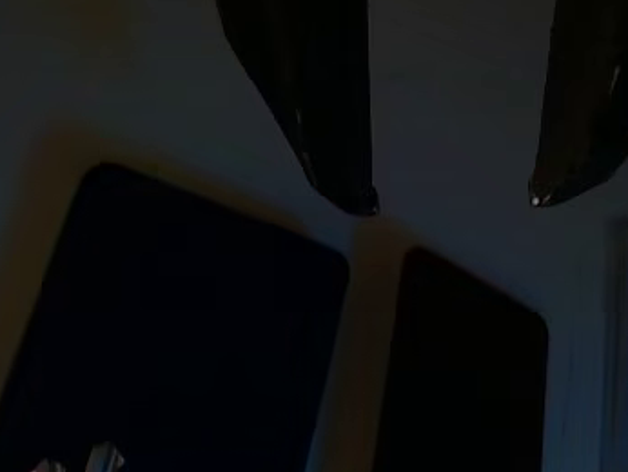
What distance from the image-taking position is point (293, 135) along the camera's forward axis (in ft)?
0.295

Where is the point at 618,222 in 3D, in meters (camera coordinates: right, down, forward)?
(0.104, -0.005, 0.238)

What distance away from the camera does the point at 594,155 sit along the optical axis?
8.8 cm

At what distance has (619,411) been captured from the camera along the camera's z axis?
0.210m

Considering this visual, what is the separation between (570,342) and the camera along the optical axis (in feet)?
0.699

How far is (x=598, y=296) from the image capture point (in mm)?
222

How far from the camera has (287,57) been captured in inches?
3.10

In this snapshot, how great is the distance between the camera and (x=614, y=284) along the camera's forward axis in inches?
8.93

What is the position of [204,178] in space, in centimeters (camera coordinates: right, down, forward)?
(-2.7, -1.4, 18.7)

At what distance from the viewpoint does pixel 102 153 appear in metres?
0.185

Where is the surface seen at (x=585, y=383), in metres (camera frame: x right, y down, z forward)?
(0.083, 0.045, 0.209)

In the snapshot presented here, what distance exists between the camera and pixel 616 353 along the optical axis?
21.7cm
